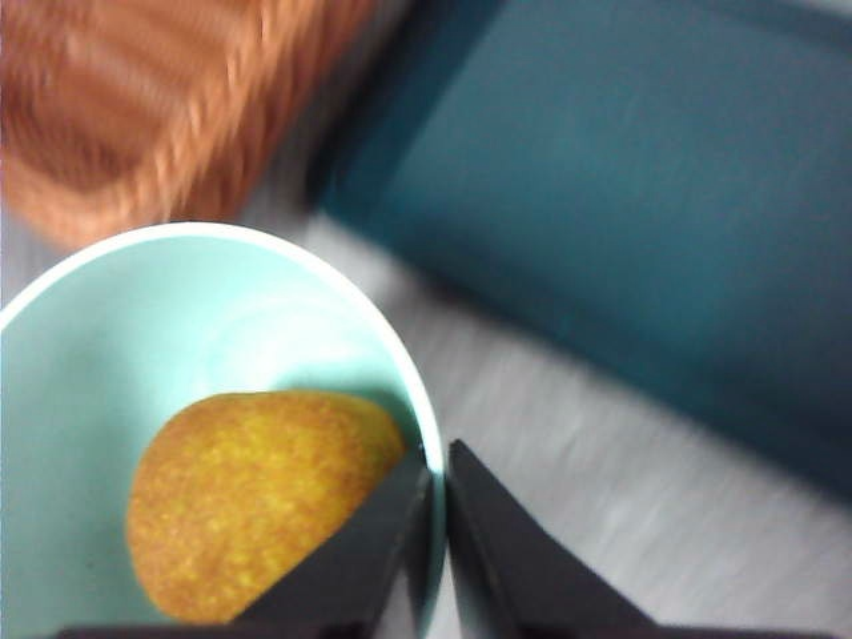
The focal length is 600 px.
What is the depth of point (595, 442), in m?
0.208
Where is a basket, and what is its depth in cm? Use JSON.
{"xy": [149, 109], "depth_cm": 28.8}
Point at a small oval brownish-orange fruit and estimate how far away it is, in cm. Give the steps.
Location: (249, 478)
Edges: (136, 574), (347, 395)
Apparent span = √((347 - 136)² + (574 - 395)²) = 277 px
True span ≈ 6.0 cm
Depth = focal length × true span / apparent span = 600 × 6.0 / 277 = 13.0 cm
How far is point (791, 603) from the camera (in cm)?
18.3
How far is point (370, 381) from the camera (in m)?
0.163
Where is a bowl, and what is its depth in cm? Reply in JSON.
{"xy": [161, 318], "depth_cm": 15.6}
